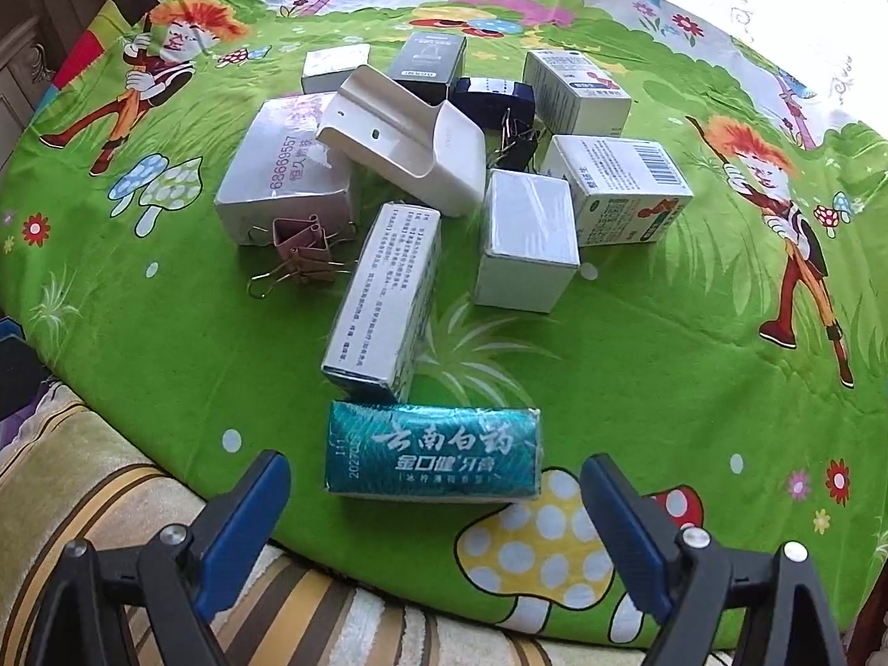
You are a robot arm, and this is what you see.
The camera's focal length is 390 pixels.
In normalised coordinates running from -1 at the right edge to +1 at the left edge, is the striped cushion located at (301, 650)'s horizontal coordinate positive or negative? positive
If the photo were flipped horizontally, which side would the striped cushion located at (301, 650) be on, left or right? right
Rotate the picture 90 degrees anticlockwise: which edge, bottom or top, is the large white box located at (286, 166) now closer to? bottom
